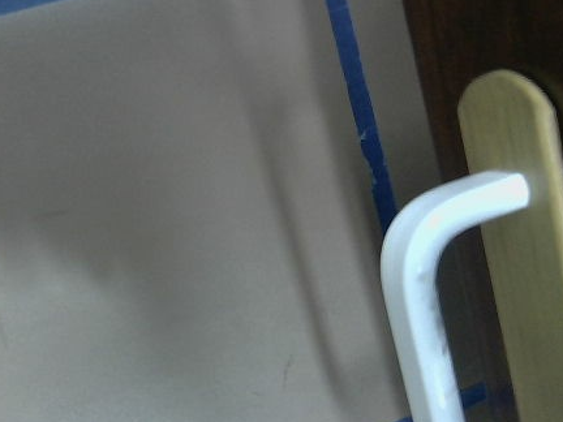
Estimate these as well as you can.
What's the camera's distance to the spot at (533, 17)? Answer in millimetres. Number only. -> 158
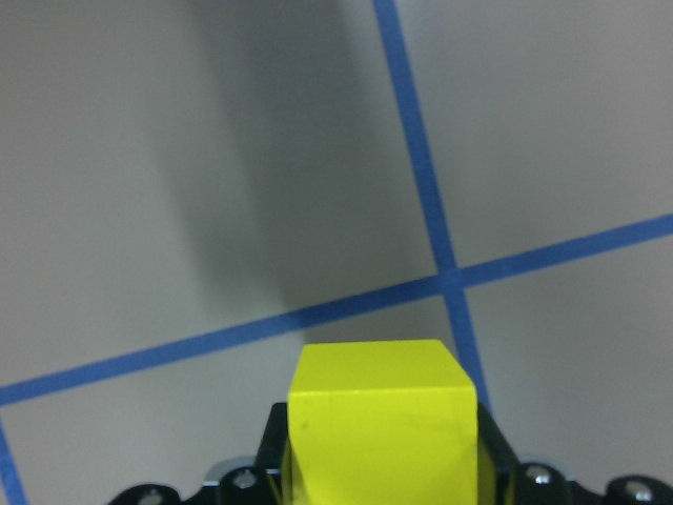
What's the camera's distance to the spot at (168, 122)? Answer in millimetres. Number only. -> 230
